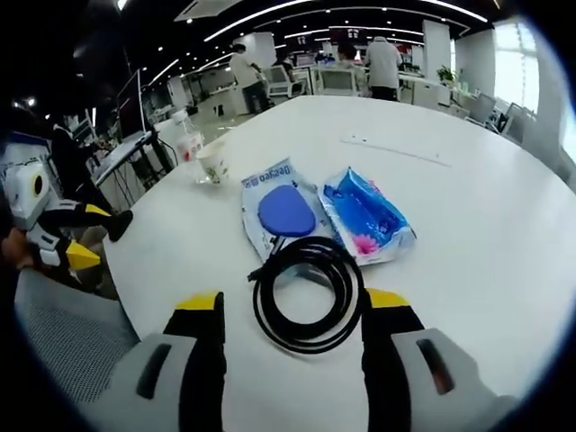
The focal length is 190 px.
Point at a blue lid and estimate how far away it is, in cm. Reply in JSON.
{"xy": [281, 212], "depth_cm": 28.1}
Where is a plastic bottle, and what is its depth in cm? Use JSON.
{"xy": [186, 143], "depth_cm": 33.9}
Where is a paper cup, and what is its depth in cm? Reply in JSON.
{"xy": [212, 162], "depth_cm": 33.3}
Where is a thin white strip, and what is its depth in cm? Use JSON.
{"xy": [393, 148], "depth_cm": 39.3}
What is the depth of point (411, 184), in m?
0.297
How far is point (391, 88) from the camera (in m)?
1.894
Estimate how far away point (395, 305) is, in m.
0.076
